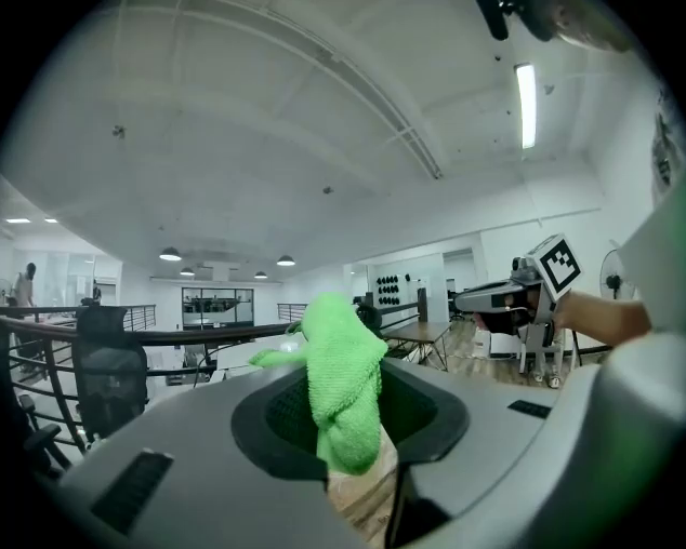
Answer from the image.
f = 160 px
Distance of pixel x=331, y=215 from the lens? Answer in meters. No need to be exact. I'd say 4.62 m.
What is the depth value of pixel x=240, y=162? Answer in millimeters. That's 2428 mm.
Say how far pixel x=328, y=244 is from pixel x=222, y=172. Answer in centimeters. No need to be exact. About 326 cm apart.
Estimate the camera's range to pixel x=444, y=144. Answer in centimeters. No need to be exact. Roughly 206 cm from the viewpoint.
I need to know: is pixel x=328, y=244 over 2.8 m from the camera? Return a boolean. True
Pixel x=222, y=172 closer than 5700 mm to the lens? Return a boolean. True
